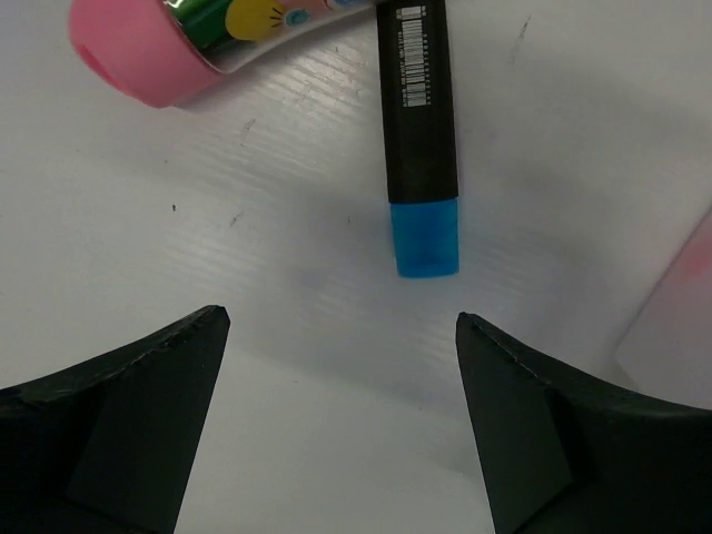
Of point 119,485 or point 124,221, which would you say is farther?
point 124,221

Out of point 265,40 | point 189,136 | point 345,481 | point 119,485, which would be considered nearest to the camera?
point 119,485

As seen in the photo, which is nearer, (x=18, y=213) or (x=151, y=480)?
(x=151, y=480)

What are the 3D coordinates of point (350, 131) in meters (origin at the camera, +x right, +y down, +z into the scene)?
(-0.002, -0.057, 0.179)

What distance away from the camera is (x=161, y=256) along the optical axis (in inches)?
8.05

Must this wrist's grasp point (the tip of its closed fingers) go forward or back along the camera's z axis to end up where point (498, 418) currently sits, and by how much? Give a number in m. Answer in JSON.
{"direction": "back", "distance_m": 0.046}

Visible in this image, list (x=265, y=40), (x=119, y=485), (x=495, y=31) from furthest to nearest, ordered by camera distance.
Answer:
(x=495, y=31), (x=265, y=40), (x=119, y=485)

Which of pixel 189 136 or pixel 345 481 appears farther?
pixel 345 481

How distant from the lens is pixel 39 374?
0.235 meters

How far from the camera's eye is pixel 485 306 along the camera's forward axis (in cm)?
20.2

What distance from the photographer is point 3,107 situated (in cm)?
18.5

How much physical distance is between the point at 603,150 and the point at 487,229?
0.054m

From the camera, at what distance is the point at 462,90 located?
0.170m

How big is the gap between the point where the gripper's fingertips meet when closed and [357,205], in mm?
60

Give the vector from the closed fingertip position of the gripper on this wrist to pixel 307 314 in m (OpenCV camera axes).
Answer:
(-0.017, 0.004, 0.060)

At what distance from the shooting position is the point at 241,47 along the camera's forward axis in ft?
0.462

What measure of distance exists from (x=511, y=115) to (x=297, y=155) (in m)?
0.088

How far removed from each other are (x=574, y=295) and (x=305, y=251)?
4.86 inches

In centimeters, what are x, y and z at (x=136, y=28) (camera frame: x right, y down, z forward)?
(-6.7, -7.4, 13.1)

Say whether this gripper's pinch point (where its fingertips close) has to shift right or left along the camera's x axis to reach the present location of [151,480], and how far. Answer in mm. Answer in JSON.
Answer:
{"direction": "left", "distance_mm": 41}

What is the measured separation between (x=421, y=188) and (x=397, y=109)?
0.101 ft

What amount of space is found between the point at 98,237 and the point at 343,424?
6.00 inches

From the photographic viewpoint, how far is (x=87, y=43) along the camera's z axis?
13.6 centimetres

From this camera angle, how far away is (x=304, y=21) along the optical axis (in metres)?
0.139

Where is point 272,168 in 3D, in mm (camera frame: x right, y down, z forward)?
(-36, -44, 186)

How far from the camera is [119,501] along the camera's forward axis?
8.6 cm

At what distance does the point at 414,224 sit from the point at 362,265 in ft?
0.113
